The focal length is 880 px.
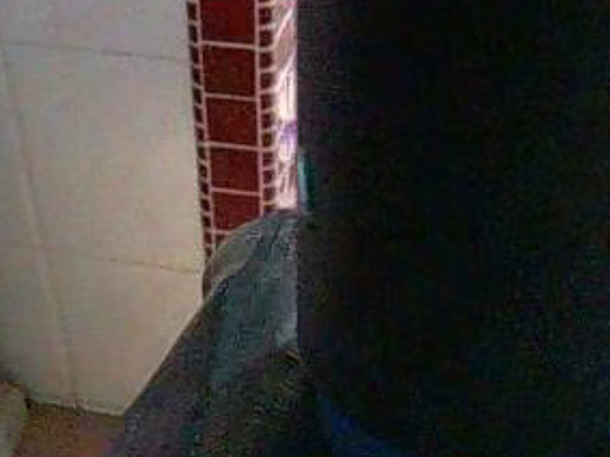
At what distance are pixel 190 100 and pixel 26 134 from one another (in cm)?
17.7

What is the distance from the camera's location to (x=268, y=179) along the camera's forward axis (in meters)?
0.786

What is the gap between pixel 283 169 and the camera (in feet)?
2.667

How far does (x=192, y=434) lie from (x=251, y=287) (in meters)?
0.015

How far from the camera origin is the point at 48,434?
40.70 inches

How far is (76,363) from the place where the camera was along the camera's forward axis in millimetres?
1015

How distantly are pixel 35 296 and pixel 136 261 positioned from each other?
0.144m

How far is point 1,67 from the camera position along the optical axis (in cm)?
78.9

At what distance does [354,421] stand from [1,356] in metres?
1.042

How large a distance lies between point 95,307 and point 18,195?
14.9 cm

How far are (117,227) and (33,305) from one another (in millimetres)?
171

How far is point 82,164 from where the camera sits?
2.738 feet

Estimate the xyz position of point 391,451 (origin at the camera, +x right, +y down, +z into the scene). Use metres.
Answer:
(0.006, 0.015, 0.061)

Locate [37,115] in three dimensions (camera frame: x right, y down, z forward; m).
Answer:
(-0.242, -0.104, 0.812)

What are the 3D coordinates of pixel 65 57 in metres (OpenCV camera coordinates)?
(-0.204, -0.148, 0.764)

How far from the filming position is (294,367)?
6.5 cm

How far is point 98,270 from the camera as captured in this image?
915 millimetres

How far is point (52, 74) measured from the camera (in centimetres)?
77.9
